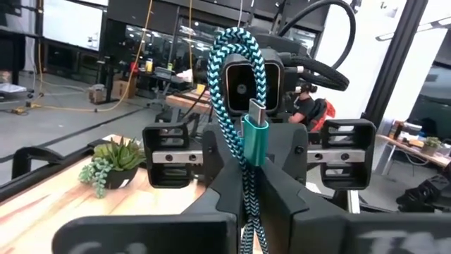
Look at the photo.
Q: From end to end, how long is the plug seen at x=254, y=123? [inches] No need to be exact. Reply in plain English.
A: Tip to tip, the plug seen at x=254, y=123 measures about 1 inch.
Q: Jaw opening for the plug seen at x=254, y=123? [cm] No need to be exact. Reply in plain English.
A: The span of the plug seen at x=254, y=123 from edge to edge is 1 centimetre.
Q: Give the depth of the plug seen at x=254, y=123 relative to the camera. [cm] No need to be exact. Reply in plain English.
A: Relative to the camera, the plug seen at x=254, y=123 sits at a depth of 9 centimetres.
